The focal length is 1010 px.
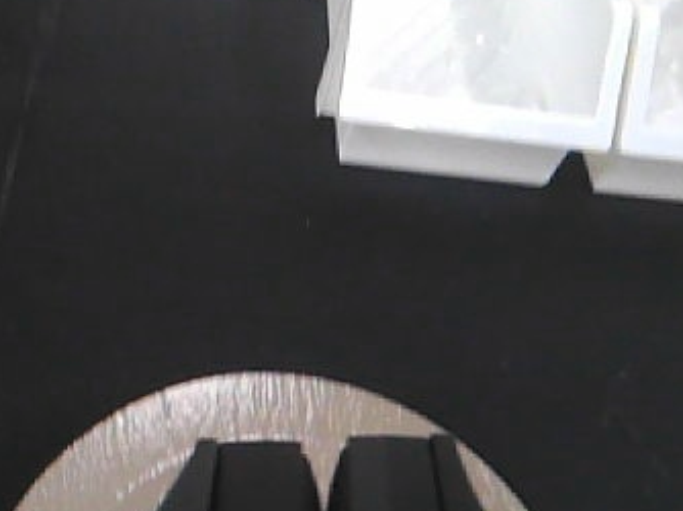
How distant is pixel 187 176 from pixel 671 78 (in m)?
0.356

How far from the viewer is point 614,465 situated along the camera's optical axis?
495 mm

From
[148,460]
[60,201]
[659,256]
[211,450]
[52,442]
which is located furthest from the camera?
[659,256]

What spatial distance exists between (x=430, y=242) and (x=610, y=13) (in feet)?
0.518

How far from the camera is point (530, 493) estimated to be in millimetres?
474

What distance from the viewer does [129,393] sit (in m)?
0.463

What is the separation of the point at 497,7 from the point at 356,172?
0.573ft

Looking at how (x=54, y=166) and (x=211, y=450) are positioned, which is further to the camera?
(x=54, y=166)

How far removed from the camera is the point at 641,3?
21.94 inches

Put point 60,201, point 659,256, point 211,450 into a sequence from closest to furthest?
point 211,450 → point 60,201 → point 659,256

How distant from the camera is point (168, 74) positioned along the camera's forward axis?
0.614 metres

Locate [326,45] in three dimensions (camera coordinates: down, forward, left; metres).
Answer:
(-0.138, 0.663, 0.010)

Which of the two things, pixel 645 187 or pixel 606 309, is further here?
pixel 645 187

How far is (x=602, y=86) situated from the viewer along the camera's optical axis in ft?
1.824

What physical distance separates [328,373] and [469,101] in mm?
219

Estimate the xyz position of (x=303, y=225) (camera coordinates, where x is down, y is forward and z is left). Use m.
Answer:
(-0.016, 0.554, 0.021)

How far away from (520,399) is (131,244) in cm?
21.3

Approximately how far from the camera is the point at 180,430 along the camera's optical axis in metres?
0.409

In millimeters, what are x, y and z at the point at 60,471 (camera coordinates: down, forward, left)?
(82, 385, 107)

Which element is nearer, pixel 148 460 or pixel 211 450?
pixel 211 450

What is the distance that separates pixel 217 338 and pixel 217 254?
5.4 cm

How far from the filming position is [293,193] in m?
0.569

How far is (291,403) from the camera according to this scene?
1.398 ft
